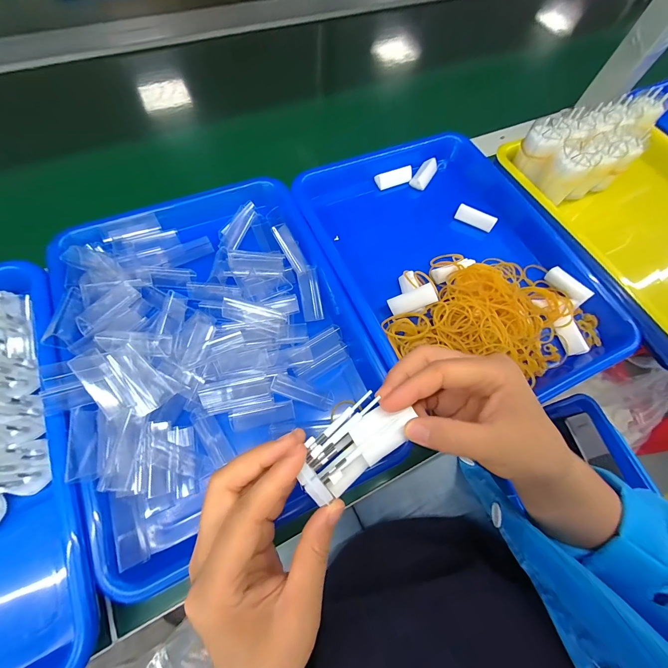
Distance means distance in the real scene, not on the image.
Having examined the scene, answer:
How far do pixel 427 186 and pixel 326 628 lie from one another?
0.454 m

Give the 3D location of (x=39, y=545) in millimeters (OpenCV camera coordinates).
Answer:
(-218, 156, 224)

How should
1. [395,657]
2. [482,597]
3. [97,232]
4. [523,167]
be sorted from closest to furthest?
[395,657] < [482,597] < [97,232] < [523,167]

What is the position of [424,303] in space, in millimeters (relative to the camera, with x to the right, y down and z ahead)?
(88, -30, 296)

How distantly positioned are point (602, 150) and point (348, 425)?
0.395 m

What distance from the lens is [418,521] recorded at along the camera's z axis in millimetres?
357

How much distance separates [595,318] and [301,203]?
332mm

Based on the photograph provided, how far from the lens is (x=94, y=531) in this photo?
0.208 m

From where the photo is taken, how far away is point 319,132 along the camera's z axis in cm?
120.4

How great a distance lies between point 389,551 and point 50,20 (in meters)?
1.960

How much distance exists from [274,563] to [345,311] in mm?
201

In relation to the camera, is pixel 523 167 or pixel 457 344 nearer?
pixel 457 344

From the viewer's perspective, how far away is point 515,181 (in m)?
0.352

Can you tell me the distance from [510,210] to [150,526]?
0.470 m

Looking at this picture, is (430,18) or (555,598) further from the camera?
(430,18)

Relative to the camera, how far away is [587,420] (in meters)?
0.544

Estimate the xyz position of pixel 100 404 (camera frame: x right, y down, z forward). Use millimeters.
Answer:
(-176, 53, 228)

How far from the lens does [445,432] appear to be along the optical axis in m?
0.177

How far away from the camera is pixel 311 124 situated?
1197 mm

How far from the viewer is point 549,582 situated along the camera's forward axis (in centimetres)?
19.8

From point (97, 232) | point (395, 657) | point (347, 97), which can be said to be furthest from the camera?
point (347, 97)

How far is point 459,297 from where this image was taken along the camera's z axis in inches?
11.50
